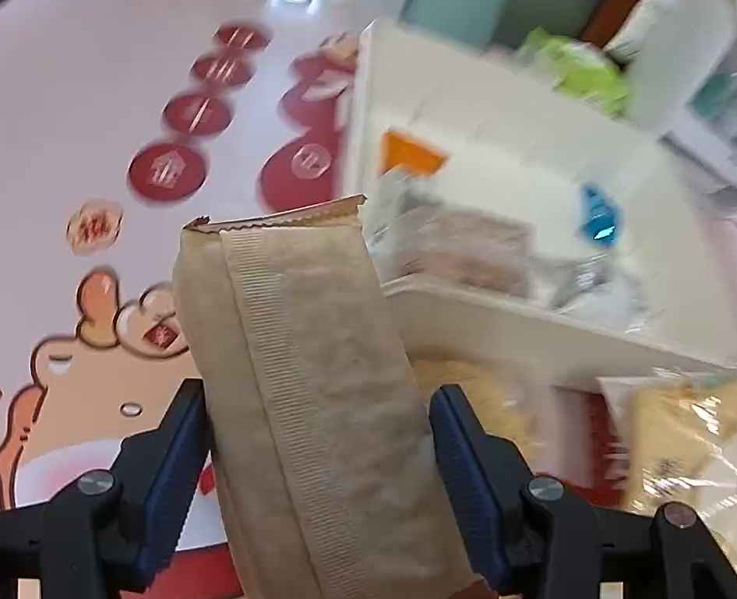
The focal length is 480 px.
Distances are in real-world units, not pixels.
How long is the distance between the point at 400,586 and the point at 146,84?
396 mm

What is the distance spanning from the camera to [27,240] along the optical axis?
243 millimetres

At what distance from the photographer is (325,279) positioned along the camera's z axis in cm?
12.7

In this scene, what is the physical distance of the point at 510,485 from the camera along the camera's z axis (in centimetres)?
8.2

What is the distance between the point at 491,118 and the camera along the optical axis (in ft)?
1.314

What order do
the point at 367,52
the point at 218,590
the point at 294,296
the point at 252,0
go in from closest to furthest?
the point at 294,296 < the point at 218,590 < the point at 367,52 < the point at 252,0

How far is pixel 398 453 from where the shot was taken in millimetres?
110

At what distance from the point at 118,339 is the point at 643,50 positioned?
0.682m

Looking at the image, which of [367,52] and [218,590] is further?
[367,52]

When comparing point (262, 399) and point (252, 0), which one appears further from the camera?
point (252, 0)

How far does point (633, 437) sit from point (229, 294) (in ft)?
0.644

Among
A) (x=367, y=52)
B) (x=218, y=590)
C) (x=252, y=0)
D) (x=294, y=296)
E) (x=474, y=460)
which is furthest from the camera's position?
(x=252, y=0)

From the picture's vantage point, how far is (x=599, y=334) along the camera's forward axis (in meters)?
0.240

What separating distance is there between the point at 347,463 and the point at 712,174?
0.651 m

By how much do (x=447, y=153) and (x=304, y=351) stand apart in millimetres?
335

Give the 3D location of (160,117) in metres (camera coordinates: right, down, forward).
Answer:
(-0.159, -0.141, 0.327)

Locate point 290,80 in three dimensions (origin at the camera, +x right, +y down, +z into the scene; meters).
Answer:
(-0.068, -0.198, 0.398)

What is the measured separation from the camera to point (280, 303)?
0.118 m

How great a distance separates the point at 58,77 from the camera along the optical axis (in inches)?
12.44

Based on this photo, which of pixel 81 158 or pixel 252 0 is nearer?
pixel 81 158

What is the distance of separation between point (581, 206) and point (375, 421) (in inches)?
15.99

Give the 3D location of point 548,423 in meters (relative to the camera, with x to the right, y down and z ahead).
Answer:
(0.123, 0.084, 0.303)

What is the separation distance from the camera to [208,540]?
203 mm
